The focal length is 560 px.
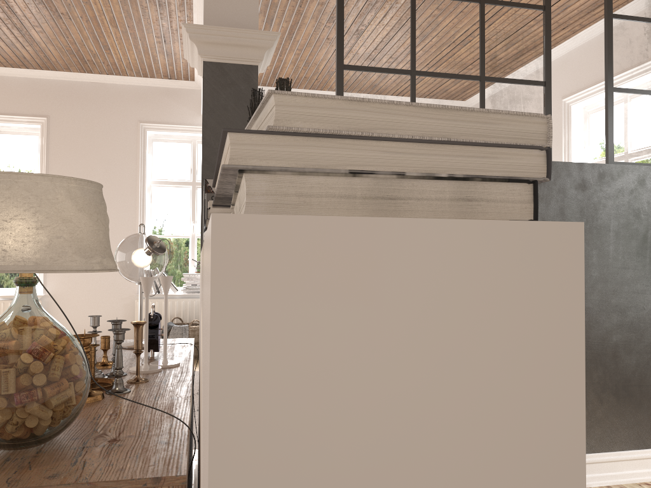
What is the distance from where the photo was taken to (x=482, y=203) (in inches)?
14.1

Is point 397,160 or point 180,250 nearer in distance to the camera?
point 397,160

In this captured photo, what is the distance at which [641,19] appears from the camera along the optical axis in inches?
115

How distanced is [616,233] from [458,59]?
1.14m

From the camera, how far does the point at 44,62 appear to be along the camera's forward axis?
231 inches

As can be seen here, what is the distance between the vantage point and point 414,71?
2.63 metres

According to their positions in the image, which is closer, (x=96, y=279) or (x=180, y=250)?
(x=96, y=279)

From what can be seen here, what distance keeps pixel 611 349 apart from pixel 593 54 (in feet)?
10.7

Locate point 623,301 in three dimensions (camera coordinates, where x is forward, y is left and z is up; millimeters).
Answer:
(2735, -1448, -279)

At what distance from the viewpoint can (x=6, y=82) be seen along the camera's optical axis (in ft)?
19.9

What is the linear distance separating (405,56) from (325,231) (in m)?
2.50

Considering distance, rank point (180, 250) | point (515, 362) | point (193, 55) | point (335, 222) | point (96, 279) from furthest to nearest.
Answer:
point (180, 250)
point (96, 279)
point (193, 55)
point (515, 362)
point (335, 222)

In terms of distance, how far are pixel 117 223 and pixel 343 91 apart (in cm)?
446

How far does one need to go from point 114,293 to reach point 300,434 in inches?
252

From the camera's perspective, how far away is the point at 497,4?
2.74m

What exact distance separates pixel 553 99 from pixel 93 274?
202 inches

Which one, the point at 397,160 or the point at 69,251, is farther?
the point at 69,251

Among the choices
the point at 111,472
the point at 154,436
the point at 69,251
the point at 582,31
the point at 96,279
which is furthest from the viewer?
the point at 96,279

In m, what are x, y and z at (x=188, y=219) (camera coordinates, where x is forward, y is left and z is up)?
(6.65, 1.62, 0.29)

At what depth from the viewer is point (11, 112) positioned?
607 centimetres

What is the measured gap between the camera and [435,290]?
33 cm

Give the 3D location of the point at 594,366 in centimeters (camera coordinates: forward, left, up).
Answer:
(269, -128, -58)

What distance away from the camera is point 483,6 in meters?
2.72
